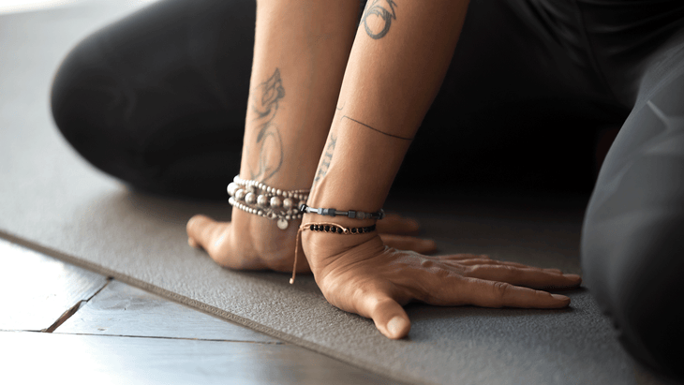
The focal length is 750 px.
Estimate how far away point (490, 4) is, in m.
0.64
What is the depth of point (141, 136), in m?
0.74
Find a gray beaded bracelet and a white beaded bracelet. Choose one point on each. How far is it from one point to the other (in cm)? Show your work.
Gray beaded bracelet: at (343, 213), depth ≈ 49.4 cm
White beaded bracelet: at (266, 200), depth ≈ 55.3 cm
Offset in the image plane ≈ 5.7 cm
Depth offset = 55.3 - 49.4 = 5.9 cm
Distance = √(offset in the image plane² + depth offset²) = √(5.7² + 5.9²) = 8.2 cm
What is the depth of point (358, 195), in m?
0.49
